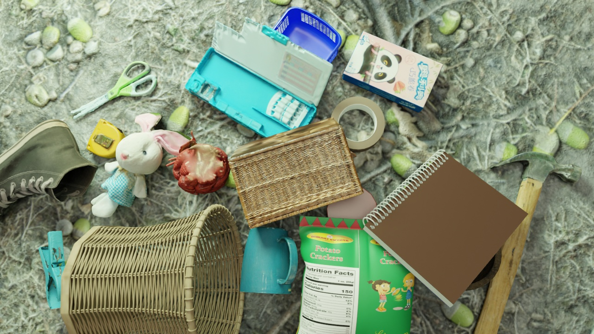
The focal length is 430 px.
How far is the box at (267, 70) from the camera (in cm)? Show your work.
Edge pixels: (205, 52), (315, 114)
True size ~ 22.1 cm
Size in pixels = sqrt((315 - 205)**2 + (114 - 52)**2) = 126 px
Distance from the camera = focal length * true size / size in pixels = 430 * 22.1 / 126 = 75.4 cm
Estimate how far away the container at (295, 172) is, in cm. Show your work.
Edge pixels: (237, 190), (352, 153)
True size ~ 19.3 cm
Size in pixels = sqrt((352 - 237)**2 + (190 - 153)**2) = 121 px
Distance from the camera = focal length * true size / size in pixels = 430 * 19.3 / 121 = 68.6 cm
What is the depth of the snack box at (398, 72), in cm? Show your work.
Edge pixels: (351, 55), (431, 90)
True size ~ 15.6 cm
Size in pixels = sqrt((431 - 351)**2 + (90 - 55)**2) = 87 px
Distance from the camera = focal length * true size / size in pixels = 430 * 15.6 / 87 = 77.1 cm
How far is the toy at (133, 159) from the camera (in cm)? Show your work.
Edge pixels: (161, 117), (91, 210)
True size ~ 19.8 cm
Size in pixels = sqrt((161 - 91)**2 + (210 - 117)**2) = 116 px
Distance from the camera = focal length * true size / size in pixels = 430 * 19.8 / 116 = 73.4 cm
